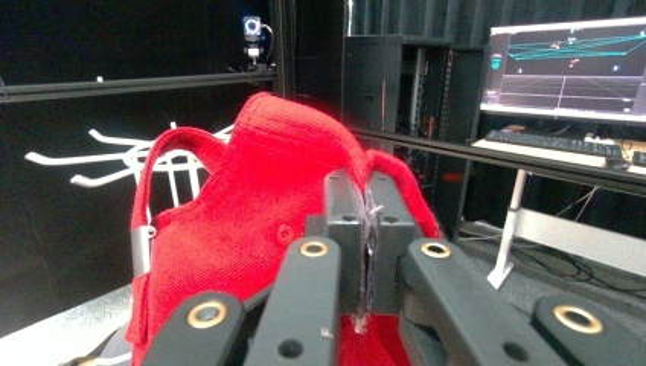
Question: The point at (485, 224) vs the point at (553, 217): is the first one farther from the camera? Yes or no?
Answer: yes

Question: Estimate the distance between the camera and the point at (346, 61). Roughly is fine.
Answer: 5 feet

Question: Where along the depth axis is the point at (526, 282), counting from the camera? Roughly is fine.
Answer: 5 feet

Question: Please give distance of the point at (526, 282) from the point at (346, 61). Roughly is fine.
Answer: 5 feet

